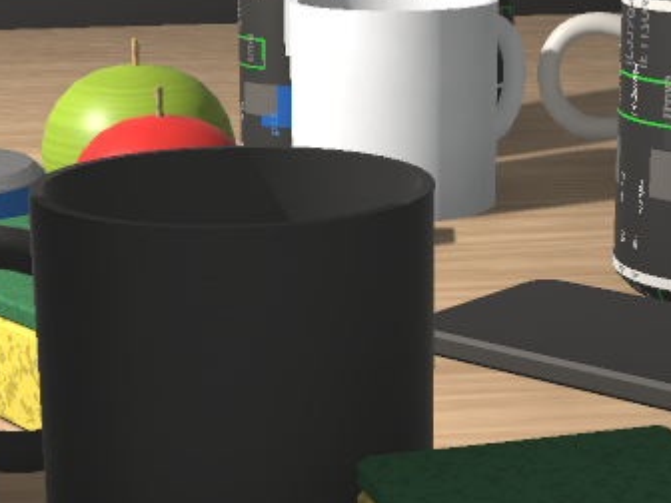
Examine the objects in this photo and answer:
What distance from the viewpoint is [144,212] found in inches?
17.32

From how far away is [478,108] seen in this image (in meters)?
0.74

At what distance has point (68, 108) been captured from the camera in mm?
675

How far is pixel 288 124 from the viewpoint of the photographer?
80.2cm

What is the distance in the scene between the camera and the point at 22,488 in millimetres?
451

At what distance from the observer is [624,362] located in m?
0.52
